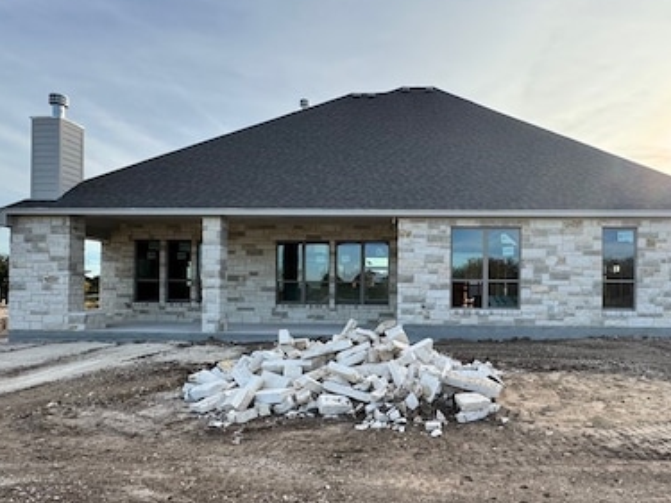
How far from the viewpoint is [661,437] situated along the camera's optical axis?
16.9 feet

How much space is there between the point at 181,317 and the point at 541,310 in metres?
11.5

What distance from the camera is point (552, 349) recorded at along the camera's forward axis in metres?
10.6

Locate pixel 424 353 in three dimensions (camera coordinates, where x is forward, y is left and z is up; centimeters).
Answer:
(753, -141, -158)

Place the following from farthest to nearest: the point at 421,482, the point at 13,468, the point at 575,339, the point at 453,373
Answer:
the point at 575,339
the point at 453,373
the point at 13,468
the point at 421,482

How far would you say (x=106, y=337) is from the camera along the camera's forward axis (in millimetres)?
14601

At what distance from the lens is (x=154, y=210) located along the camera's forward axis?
14.3 m

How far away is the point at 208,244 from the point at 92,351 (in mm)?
3768

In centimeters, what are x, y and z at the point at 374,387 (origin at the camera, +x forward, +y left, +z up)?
(685, -58, -189)

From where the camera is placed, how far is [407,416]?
20.7 feet

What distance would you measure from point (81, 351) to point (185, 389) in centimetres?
617

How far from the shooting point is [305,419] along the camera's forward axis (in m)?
6.56

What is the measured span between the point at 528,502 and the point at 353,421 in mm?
2888

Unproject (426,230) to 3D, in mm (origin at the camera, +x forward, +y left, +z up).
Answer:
(13250, -2506, 555)

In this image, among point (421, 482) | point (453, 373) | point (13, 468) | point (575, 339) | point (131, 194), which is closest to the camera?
point (421, 482)

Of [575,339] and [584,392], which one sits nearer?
[584,392]

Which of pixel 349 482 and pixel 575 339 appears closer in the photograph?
pixel 349 482

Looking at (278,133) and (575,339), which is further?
(278,133)

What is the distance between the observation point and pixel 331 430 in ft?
19.9

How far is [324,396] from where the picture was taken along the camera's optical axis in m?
6.78

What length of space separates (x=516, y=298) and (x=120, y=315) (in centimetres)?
1260

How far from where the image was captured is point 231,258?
16.5m

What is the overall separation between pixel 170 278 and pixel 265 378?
11.3 m
